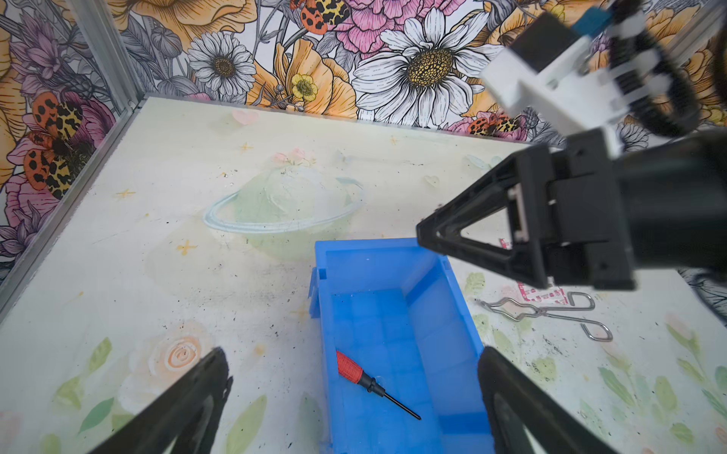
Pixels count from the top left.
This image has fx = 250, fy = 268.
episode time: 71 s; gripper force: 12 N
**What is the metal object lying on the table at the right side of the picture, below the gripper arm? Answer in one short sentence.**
It is a pair of metal tongs.

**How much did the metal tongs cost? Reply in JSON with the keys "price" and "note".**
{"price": null, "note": "The photo can't show what the tongs cost."}

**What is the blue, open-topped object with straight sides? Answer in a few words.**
A plastic bin

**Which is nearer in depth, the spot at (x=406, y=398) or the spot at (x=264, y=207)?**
spot at (x=406, y=398)

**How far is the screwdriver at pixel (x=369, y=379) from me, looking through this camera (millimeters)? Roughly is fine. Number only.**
293

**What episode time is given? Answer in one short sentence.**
The episode time given is 71 s.

